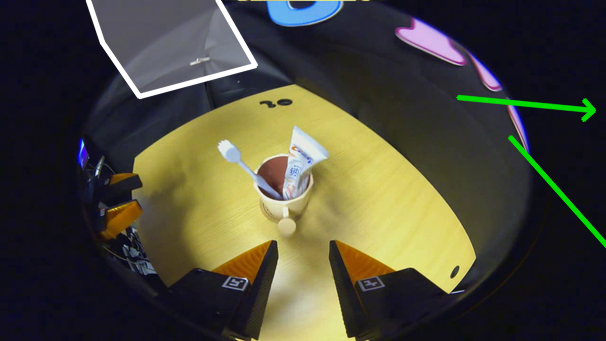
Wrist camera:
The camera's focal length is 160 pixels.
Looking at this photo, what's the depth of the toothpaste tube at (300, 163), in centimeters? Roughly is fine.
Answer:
About 15cm
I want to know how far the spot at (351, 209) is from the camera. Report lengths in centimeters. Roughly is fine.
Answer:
About 27cm
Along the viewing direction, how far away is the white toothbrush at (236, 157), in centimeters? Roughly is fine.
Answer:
About 12cm
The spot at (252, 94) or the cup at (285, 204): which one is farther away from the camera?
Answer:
The spot at (252, 94)
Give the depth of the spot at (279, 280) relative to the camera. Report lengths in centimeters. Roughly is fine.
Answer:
About 20cm
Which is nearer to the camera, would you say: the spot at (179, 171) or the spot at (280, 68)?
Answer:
The spot at (179, 171)
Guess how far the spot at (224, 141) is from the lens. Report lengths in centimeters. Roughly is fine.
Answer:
About 11cm
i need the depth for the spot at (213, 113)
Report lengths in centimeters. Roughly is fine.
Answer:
About 44cm
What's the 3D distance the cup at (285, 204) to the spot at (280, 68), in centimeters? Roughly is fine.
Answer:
About 63cm
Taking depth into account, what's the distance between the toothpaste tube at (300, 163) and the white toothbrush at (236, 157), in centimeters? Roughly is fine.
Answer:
About 6cm
